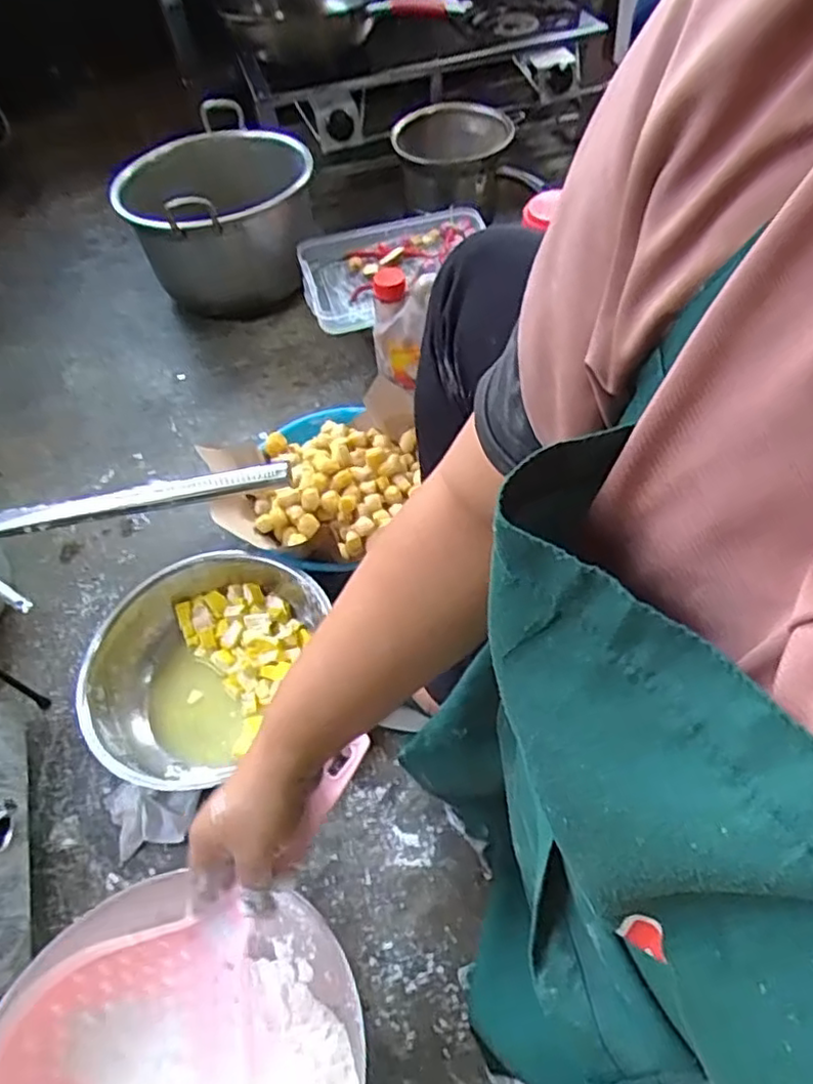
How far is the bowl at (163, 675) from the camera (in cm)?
70.8
